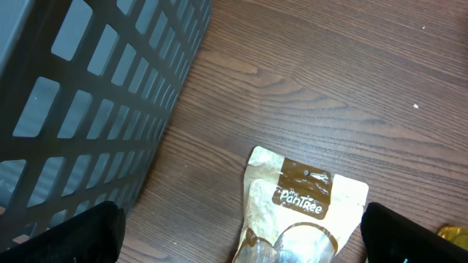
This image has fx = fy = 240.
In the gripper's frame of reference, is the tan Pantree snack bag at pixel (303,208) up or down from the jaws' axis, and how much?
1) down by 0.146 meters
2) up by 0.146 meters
1) down by 0.146 meters
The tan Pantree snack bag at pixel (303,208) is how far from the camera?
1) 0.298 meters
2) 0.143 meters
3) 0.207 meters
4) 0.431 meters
1) 0.298 meters
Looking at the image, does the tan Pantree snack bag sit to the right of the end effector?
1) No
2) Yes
2) Yes
